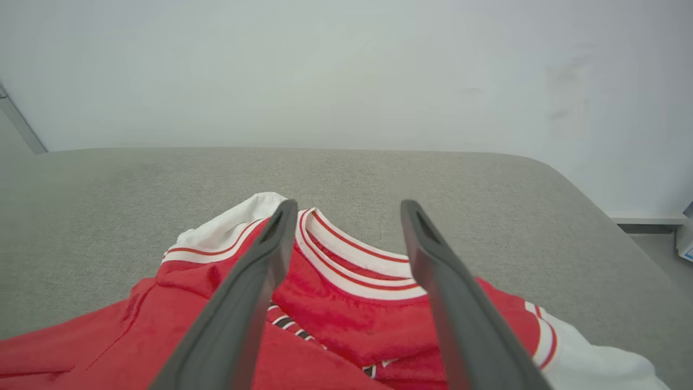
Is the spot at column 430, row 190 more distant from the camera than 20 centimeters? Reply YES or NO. YES
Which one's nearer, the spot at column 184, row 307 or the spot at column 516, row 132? The spot at column 184, row 307, by the look of it.
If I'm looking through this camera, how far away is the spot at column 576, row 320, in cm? Roughly 22.2 centimeters.
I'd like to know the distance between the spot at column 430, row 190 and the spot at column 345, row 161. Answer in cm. Around 14.9 centimeters, point to point.
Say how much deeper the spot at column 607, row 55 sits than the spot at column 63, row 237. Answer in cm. My estimate is 20.9 centimeters.
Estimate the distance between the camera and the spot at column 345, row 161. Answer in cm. About 44.3 centimeters.
